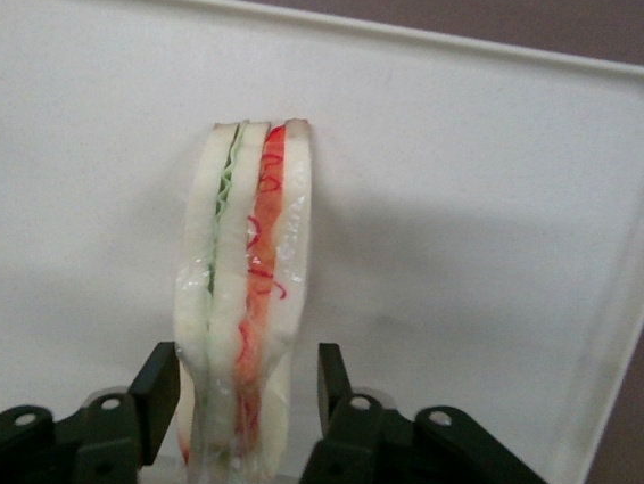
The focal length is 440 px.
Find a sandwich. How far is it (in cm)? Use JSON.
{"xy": [246, 238], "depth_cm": 15.6}
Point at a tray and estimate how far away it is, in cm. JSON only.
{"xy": [462, 191], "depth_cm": 21.3}
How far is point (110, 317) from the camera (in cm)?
23.7
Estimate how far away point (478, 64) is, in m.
0.200
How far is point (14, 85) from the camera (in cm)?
21.2
